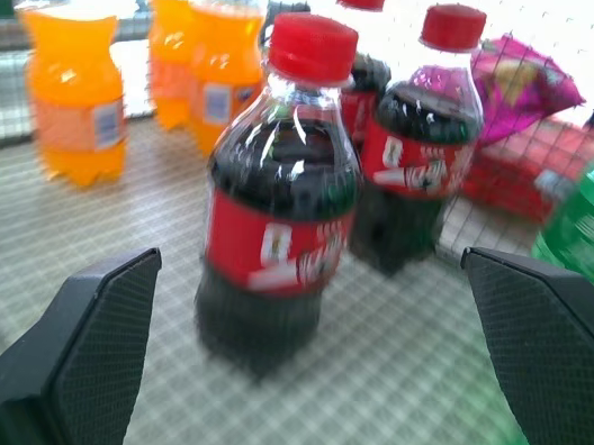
Q1. Which is at a greater distance from the camera, the spot at pixel (282, 323) or the spot at pixel (383, 339)?
A1. The spot at pixel (383, 339)

Q2. What's the depth to the spot at pixel (55, 199)?
A2. Approximately 30.4 cm

Q3. What's the camera's distance to the spot at pixel (236, 35)?
A3. Approximately 34.2 cm

Q4. Under 40 cm from the camera, the spot at pixel (296, 76)?
A4. Yes

Q5. From the spot at pixel (296, 76), how far is the spot at pixel (282, 323)?
A5. Approximately 11.3 cm

Q6. Which one is more in the foreground, the spot at pixel (298, 170) or the spot at pixel (357, 281)?
A6. The spot at pixel (298, 170)

